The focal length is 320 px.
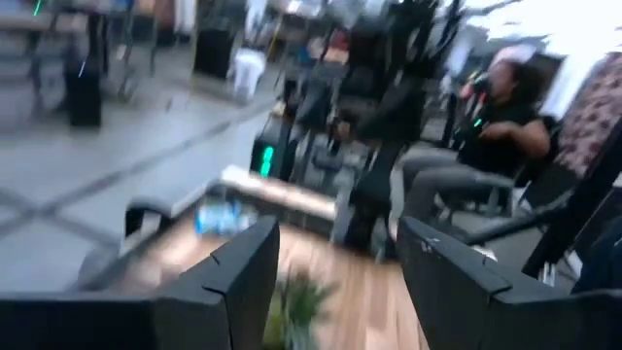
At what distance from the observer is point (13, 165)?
2174mm

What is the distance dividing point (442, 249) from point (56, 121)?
3834 mm

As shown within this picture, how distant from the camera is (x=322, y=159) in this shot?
282.3 centimetres

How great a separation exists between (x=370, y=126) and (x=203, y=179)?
2.49 meters

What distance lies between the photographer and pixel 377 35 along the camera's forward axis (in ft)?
1.01

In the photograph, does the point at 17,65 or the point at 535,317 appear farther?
the point at 17,65

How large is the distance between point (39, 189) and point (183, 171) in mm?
935

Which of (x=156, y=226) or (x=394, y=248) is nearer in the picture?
(x=156, y=226)

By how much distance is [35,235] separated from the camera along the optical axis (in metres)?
1.65

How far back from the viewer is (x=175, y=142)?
3138 millimetres

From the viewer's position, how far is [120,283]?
463 millimetres

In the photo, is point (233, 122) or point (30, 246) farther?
point (233, 122)

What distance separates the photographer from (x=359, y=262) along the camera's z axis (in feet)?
2.21

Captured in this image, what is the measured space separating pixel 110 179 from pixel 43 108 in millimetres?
1652

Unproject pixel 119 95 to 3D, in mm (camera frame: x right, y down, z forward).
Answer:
(-2407, -1015, 3869)

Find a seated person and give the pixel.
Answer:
(501, 122)

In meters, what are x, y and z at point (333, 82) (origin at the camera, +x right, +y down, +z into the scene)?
(0.022, -0.101, 0.331)

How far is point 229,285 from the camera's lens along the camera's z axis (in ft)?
0.20
